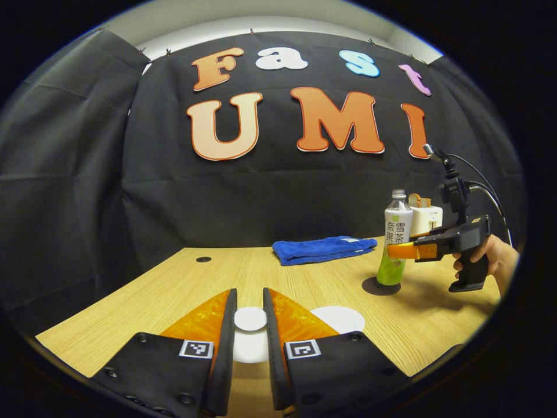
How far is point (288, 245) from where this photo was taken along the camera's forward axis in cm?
64.3

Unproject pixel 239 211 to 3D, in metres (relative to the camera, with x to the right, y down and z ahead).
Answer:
(-0.154, 0.009, 0.718)

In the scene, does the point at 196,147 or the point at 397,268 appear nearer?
the point at 397,268

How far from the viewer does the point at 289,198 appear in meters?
0.709

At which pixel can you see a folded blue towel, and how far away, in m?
[322, 248], 0.609 m

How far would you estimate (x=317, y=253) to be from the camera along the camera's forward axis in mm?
570

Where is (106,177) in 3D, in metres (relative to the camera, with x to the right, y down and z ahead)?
(-0.636, -0.144, 0.465)

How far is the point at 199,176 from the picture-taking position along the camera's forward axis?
0.695m

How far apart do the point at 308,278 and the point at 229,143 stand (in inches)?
24.32

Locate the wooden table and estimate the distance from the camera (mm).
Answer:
(166, 290), 350 mm

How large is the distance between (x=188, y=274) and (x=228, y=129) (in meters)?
0.626

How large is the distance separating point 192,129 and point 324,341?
0.853 meters

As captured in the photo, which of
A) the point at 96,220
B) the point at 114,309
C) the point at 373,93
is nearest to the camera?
the point at 114,309

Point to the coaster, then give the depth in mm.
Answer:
(376, 288), 354 mm

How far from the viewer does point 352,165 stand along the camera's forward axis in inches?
26.42

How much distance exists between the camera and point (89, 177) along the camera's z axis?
0.373 meters

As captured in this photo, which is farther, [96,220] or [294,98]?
[294,98]

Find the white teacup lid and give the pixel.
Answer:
(250, 343)

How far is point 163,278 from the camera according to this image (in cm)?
41.1

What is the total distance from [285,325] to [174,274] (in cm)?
49.8

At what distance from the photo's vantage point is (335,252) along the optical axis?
0.594 metres
